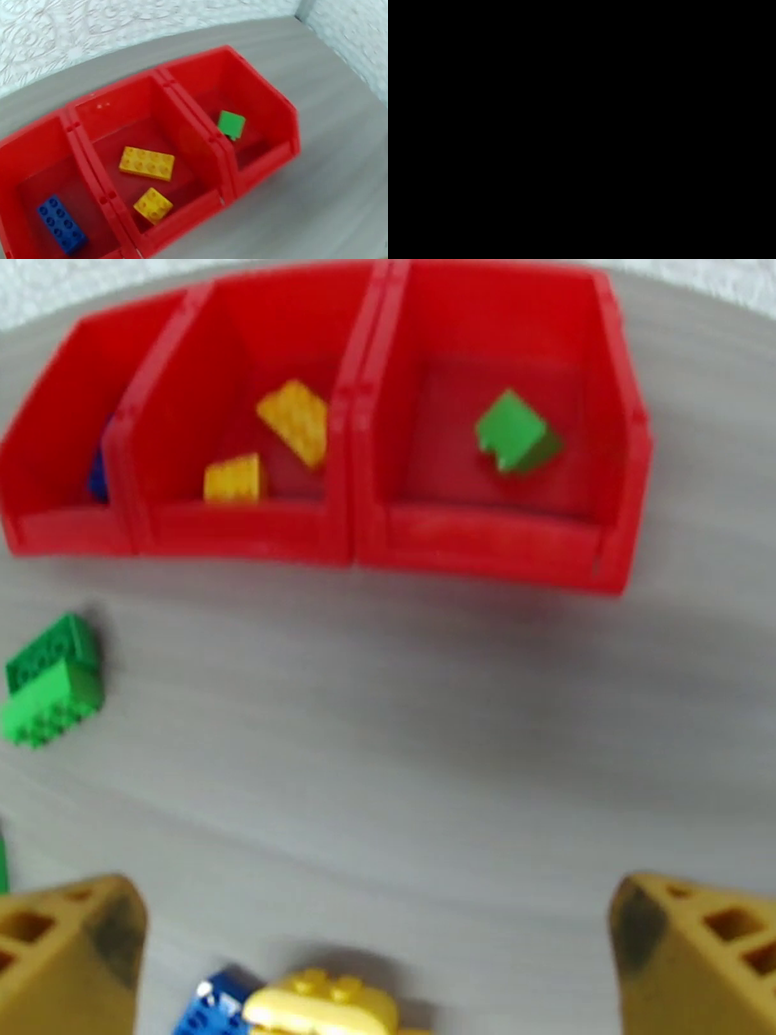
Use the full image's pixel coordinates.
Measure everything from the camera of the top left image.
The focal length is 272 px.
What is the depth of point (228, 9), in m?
0.53
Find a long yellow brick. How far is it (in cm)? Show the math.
Location: (148, 162)
Endpoints: (121, 158), (172, 169)
Apparent size = sqrt((172 - 121)**2 + (169 - 158)**2) = 52 px
Actual size ~ 6.4 cm
Depth = focal length * actual size / apparent size = 272 * 6.4 / 52 = 33.5 cm
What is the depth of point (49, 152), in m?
0.28
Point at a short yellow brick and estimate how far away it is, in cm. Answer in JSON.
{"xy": [153, 205], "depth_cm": 28.6}
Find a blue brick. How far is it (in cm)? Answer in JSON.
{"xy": [62, 224], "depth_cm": 25.3}
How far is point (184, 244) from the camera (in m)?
0.29
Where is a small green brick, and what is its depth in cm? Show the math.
Location: (232, 125)
Endpoints: (218, 122), (242, 129)
Apparent size = sqrt((242 - 218)**2 + (129 - 122)**2) = 25 px
Actual size ~ 3.4 cm
Depth = focal length * actual size / apparent size = 272 * 3.4 / 25 = 37.0 cm
